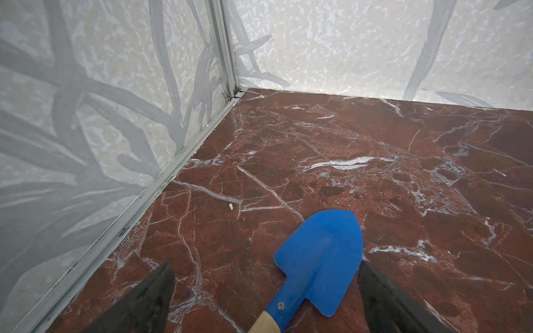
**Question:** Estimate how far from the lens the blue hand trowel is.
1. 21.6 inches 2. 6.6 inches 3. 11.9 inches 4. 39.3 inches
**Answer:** 2

